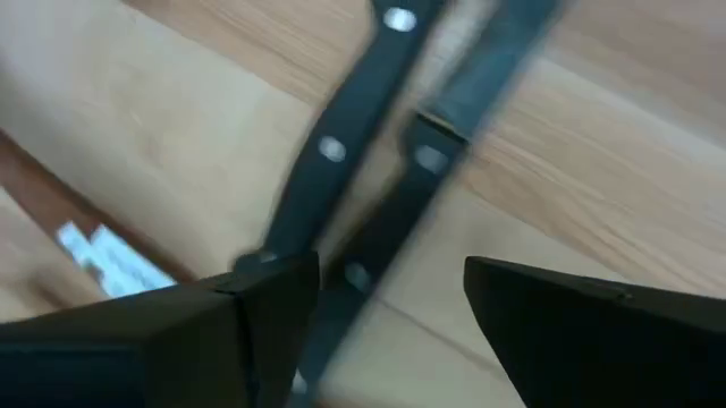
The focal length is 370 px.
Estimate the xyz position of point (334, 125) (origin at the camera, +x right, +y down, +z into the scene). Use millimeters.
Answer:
(-9, -24, 111)

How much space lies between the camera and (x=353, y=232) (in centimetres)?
11.7

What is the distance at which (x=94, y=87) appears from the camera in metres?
0.127

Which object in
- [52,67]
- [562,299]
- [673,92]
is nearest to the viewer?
[562,299]

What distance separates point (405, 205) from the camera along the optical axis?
110 mm

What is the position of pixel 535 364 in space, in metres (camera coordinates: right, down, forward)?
(0.036, 0.033, 0.076)

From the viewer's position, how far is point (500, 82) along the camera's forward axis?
10.5 cm

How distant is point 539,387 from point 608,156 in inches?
2.67

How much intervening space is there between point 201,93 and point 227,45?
0.058 feet

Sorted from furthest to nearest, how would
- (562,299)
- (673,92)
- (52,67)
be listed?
(52,67), (673,92), (562,299)

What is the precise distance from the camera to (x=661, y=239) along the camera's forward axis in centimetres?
10.5

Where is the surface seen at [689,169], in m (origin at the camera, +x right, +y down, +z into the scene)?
(0.091, -0.010, 0.102)

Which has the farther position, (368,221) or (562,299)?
(368,221)

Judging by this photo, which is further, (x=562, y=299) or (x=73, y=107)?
(x=73, y=107)

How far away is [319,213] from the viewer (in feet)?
0.380

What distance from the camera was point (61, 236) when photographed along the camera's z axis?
132mm

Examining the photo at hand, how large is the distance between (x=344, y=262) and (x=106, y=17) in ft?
0.376

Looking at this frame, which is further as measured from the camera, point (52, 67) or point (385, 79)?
point (52, 67)

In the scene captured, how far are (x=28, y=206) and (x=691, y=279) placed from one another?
22.1cm

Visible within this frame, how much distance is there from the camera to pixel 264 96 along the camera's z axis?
11.8 cm

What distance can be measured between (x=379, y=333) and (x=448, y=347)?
0.023 meters

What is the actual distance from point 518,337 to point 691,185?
2.77 inches

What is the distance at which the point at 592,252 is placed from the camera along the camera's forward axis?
0.355ft
